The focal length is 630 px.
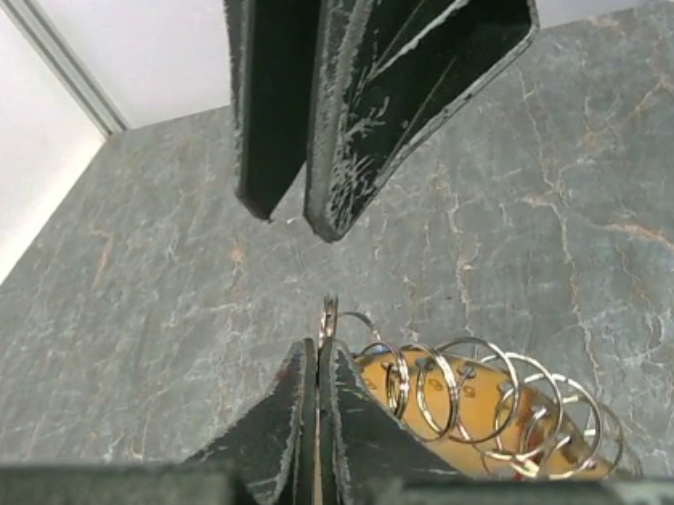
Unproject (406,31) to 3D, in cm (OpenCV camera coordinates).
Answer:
(1.7, -5.3, 15.2)

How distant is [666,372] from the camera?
1.099 ft

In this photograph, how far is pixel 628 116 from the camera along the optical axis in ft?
1.59

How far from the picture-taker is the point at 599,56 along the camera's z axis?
550 mm

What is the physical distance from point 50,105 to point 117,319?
416mm

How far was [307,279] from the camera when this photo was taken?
0.50m

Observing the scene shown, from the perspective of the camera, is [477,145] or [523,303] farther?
[477,145]

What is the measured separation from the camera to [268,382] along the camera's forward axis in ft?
1.46

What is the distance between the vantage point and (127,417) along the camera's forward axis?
47.6 centimetres

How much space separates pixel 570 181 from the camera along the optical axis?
0.46 metres

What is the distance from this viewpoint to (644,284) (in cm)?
37.8

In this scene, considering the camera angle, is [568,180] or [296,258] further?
[296,258]

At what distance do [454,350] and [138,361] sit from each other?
0.27 meters

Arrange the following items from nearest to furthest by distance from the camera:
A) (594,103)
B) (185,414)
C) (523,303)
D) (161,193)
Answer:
1. (523,303)
2. (185,414)
3. (594,103)
4. (161,193)

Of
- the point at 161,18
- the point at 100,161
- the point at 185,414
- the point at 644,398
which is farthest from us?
the point at 100,161

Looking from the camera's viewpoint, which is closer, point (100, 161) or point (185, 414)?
point (185, 414)

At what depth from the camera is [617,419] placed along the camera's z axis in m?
0.33

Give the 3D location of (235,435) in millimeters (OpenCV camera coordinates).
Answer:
(-15, 27, 90)

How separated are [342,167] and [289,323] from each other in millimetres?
338

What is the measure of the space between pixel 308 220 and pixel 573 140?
1.299 ft

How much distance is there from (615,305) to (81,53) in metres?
0.76

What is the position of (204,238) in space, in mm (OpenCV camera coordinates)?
(-127, -14, 606)
